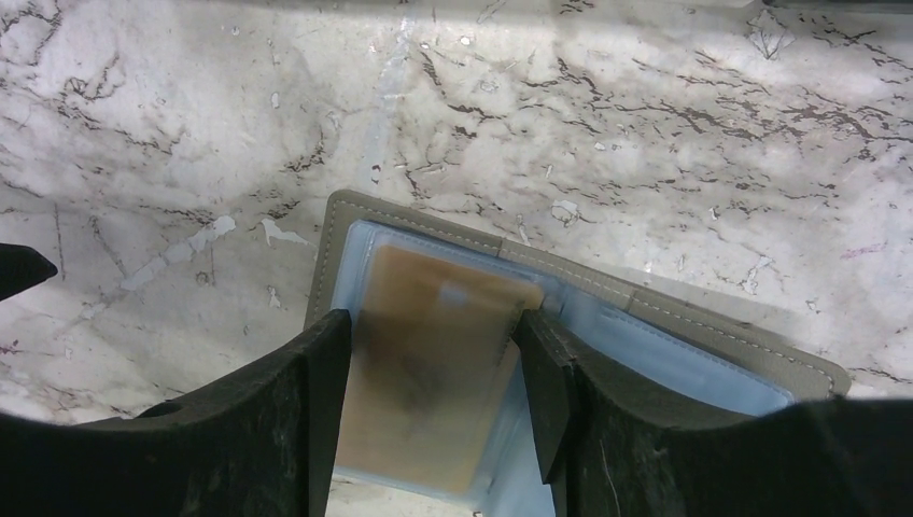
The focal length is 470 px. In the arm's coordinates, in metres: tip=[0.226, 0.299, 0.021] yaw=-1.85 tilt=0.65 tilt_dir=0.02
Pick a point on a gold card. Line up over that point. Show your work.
Gold card: at (435, 354)
Spot straight below the gripper: (439, 318)
Error right in the picture ≈ -0.001 m
Error up in the picture ≈ -0.014 m
Picture right, in the arm's axes = (cos(yaw), sin(yaw)) = (cos(-1.85), sin(-1.85)) = (-0.276, -0.961)
Picture up, in the arm's axes = (-sin(yaw), cos(yaw)) = (0.961, -0.276)
Move = error right * picture right + error up * picture up = -0.001 * (-0.276, -0.961) + (-0.014) * (0.961, -0.276) = (-0.013, 0.005) m
Goal = tip + move = (0.226, 0.299) + (-0.013, 0.005) = (0.213, 0.304) m
Distance to move = sqrt((-0.013)^2 + 0.005^2) = 0.014 m
Lined up to begin with (within 0.02 m)? 0.014 < 0.02, so yes
